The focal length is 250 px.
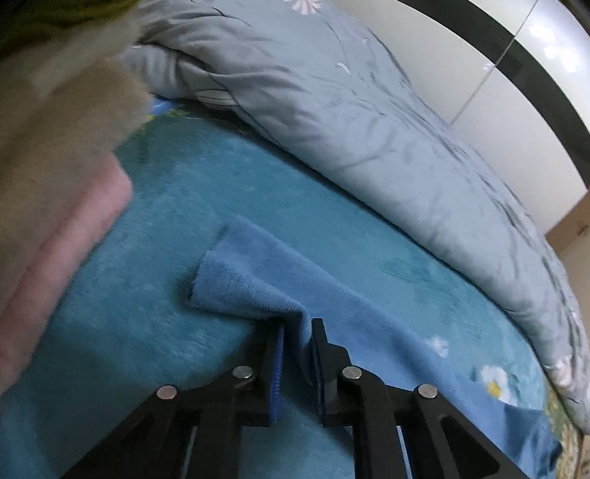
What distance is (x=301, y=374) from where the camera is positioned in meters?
0.114

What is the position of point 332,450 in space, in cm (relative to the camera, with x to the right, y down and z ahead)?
(2.0, 10.9, 9.2)

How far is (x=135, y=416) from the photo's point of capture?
0.150 feet

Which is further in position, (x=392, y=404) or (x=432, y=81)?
(x=432, y=81)

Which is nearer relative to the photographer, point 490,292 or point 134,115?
point 134,115

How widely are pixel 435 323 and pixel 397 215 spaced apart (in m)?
0.104

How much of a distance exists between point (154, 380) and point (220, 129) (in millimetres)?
219

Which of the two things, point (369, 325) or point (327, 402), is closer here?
point (327, 402)

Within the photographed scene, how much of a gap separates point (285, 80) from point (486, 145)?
1.492 m

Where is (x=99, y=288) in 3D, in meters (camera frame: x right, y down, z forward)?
(-0.103, 0.024, 0.098)

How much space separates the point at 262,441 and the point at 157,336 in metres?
0.072

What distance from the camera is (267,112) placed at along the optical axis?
0.201 m

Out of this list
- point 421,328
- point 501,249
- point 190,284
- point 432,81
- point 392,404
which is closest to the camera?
point 392,404

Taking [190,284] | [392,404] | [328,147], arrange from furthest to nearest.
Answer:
[328,147]
[190,284]
[392,404]

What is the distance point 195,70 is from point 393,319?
29.0 centimetres

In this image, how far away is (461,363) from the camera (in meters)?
0.159

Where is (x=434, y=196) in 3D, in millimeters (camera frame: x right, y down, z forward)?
(147, -48, 228)

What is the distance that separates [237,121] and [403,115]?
467 millimetres

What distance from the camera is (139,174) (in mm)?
152

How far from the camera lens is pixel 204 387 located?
0.065 meters

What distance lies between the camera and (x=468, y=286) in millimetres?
228

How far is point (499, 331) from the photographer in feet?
0.675

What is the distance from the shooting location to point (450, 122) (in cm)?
111.0
